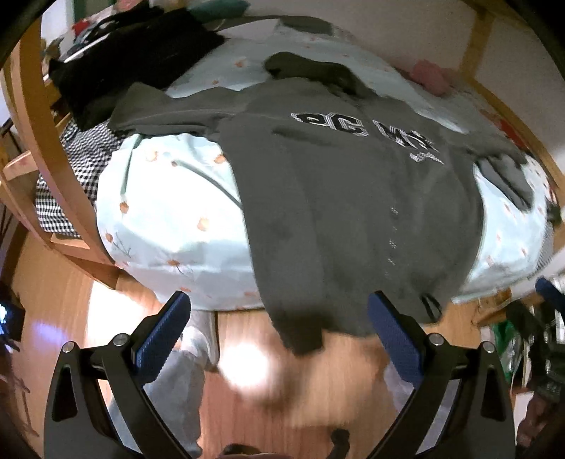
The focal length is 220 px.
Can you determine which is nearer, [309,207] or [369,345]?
[309,207]

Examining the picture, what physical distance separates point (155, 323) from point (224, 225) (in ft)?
0.855

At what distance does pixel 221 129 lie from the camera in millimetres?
340

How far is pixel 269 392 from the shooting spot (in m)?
0.594

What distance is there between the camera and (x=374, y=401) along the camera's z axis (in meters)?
0.570

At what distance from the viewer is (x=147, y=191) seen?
320 millimetres

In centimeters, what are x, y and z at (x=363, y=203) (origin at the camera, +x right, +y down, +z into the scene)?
(13.7, -5.5, 34.5)

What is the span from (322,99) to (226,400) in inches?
37.40

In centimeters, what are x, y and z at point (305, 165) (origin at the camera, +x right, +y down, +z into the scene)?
(3.9, -11.4, 33.9)

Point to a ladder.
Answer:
(39, 117)

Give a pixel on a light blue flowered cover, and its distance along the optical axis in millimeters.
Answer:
[169,219], 326 millimeters

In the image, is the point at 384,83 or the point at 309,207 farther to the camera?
the point at 384,83

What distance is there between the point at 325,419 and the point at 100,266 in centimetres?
100.9

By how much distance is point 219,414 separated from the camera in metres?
0.536

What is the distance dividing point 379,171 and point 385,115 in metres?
0.244

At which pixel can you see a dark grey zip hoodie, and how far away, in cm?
(352,212), 34.1 cm

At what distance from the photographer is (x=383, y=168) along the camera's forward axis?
1.196 feet

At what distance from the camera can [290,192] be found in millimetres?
313

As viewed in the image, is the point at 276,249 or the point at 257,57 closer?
the point at 276,249

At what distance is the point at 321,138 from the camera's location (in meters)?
0.364
